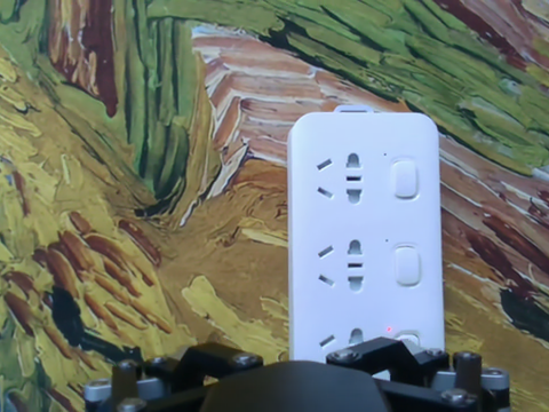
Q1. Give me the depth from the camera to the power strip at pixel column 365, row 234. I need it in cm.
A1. 24.2 centimetres

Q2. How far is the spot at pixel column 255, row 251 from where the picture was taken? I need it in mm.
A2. 268 millimetres

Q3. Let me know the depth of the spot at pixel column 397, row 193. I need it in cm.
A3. 24.3 centimetres

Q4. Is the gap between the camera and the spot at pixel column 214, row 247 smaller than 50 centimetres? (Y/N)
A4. Y

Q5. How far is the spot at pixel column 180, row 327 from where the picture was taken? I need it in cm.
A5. 26.4 centimetres

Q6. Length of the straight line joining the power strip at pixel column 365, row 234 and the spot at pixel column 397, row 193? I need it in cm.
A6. 2.5 centimetres

